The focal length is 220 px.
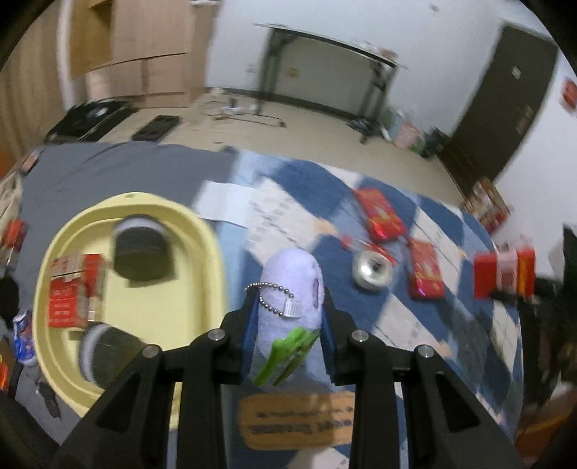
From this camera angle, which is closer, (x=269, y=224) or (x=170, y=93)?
(x=269, y=224)

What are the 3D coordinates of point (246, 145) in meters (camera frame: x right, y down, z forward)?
(-0.227, -0.532, 1.185)

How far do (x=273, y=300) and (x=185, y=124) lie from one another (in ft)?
5.008

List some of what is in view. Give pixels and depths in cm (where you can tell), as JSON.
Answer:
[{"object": "red box", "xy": [76, 289]}, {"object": "grey sheet", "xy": [108, 166], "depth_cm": 29.2}, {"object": "silver metal cup", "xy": [371, 271], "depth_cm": 25.2}, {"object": "brown label", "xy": [299, 419], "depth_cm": 17.6}, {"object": "yellow tray", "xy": [206, 235], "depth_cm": 23.4}, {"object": "lilac plush toy", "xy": [292, 289], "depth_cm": 9.5}]

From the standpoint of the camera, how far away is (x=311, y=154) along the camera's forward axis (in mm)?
1265

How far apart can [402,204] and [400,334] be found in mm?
236

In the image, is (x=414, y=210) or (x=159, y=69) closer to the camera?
(x=414, y=210)

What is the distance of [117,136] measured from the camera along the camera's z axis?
1054 mm

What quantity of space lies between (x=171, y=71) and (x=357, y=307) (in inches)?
70.62

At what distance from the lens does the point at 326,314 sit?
0.091m

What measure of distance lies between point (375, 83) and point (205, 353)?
1925 mm

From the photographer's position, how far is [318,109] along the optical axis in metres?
1.693

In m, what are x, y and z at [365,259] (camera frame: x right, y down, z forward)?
(0.096, 0.024, 0.258)

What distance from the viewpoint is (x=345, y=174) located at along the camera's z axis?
380 millimetres

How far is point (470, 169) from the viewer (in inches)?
56.09

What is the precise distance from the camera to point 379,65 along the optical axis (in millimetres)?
1213

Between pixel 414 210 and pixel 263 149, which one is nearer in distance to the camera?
pixel 414 210

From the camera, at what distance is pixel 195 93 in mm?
1425
